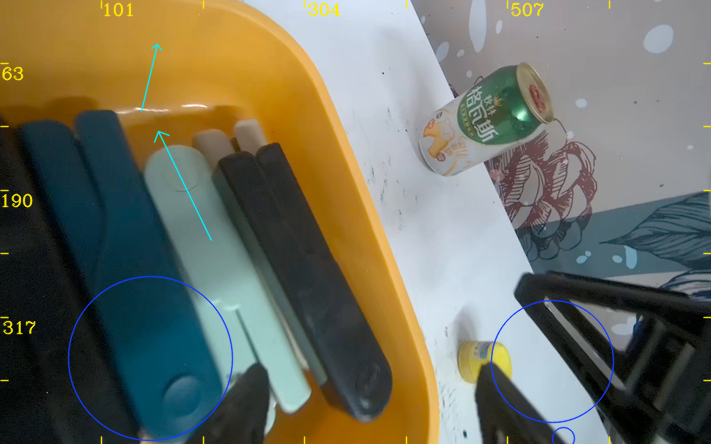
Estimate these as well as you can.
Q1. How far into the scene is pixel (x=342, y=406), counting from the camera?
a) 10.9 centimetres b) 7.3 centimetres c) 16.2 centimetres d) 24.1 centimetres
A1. c

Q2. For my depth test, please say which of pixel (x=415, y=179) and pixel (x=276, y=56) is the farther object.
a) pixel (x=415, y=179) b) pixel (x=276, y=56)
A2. a

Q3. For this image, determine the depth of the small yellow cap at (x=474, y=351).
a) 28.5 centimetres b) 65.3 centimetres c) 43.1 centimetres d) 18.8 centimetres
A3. a

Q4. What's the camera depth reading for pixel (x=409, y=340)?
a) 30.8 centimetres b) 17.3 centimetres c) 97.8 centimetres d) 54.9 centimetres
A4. b

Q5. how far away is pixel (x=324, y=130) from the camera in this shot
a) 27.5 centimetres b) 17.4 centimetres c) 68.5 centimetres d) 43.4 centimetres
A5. b

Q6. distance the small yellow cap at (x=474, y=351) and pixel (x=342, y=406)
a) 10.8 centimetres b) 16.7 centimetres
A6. b

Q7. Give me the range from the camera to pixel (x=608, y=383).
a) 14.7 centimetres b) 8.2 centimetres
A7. a

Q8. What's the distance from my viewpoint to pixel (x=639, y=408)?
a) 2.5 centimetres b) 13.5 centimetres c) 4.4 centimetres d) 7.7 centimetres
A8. b

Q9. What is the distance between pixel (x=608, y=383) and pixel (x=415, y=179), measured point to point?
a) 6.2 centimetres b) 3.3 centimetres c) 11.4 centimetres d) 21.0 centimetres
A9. d

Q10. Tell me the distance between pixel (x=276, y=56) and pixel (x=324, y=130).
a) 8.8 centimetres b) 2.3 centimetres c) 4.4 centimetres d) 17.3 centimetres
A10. c

